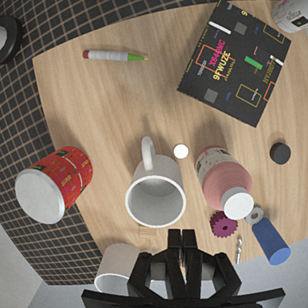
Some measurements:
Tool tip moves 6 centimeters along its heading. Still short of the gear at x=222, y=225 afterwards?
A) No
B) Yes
B)
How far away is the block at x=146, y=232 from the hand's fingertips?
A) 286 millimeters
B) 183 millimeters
B)
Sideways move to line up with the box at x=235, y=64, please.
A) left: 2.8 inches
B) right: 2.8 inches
B)
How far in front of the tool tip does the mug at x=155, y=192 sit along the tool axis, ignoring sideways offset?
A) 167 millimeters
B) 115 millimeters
A)
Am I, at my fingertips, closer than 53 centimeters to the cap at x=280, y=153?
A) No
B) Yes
B)
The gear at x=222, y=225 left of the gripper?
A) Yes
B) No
B)
